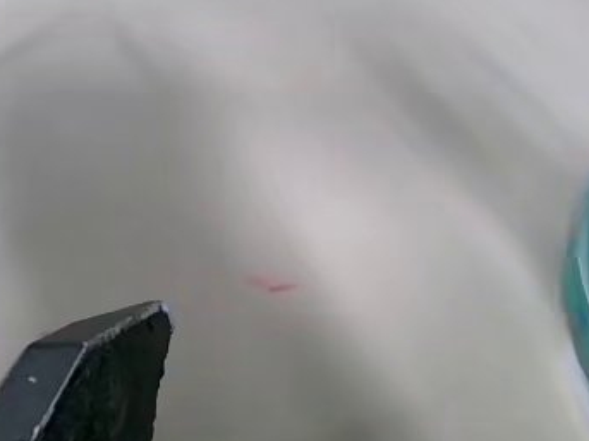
Distance from camera: which is greater, the spot at (86,337) or the spot at (447,242)? -> the spot at (447,242)
How far off is the spot at (450,206) from the spot at (98,364)? -> 342 millimetres
Could you check which is nearer to the camera, the spot at (447,378) or the spot at (450,206)? -> the spot at (447,378)
The spot at (98,364) and the spot at (287,328): which one is nearer to the camera? -> the spot at (98,364)
What's the z-distance of the spot at (588,342) from the camera? -> 249 millimetres
